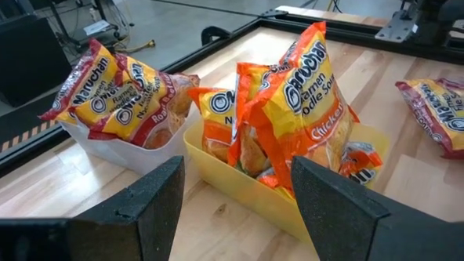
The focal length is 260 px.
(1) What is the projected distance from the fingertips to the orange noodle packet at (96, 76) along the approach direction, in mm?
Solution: Approximately 252 mm.
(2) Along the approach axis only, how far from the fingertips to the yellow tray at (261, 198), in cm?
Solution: Looks like 10.4 cm.
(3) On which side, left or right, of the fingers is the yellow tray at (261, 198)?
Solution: Should be right.
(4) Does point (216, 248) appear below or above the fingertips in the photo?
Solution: In the photo, point (216, 248) is below the fingertips.
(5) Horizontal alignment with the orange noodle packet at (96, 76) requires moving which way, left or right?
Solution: Should be left.
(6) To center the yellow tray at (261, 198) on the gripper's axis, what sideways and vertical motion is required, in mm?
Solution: It's 33 mm to the right and 94 mm down.
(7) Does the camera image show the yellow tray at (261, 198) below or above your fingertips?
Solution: The yellow tray at (261, 198) appears below the fingertips in the camera image.
